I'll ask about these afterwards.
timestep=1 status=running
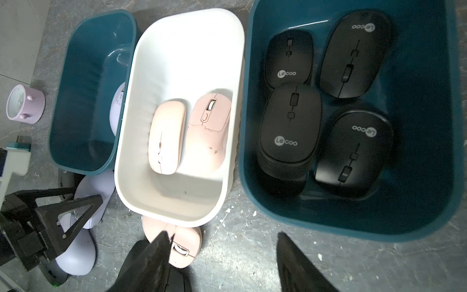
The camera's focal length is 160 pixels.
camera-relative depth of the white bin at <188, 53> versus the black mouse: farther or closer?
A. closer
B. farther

B.

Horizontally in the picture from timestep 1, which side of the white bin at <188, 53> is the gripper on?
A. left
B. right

B.

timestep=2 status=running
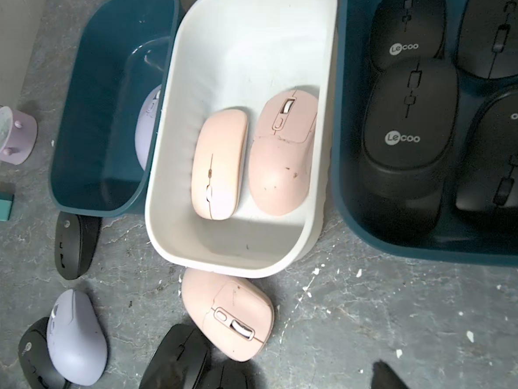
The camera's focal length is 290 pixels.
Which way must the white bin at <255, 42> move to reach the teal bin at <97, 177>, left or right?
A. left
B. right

A.

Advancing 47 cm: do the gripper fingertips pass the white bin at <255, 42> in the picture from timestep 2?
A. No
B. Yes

B.

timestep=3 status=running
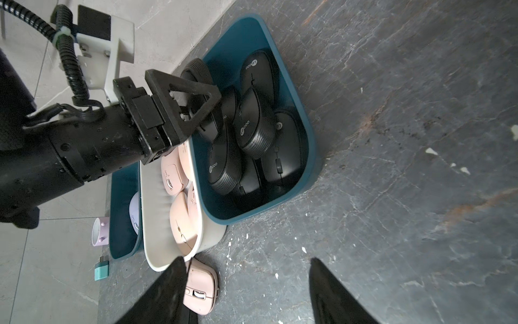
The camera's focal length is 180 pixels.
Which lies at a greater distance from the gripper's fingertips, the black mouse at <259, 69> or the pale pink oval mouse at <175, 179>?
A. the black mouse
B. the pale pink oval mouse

B.

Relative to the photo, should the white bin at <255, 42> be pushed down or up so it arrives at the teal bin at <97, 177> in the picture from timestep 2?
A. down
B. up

A.

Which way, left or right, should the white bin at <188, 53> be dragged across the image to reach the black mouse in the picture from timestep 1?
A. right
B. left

A.

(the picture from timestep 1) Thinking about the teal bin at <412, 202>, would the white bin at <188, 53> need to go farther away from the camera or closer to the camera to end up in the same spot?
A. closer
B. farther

A.

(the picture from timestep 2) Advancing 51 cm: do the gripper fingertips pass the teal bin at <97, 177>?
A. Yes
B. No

A.

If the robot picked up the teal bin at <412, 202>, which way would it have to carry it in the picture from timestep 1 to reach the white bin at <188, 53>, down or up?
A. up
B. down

A.

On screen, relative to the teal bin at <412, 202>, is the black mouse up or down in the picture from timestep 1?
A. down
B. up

B.

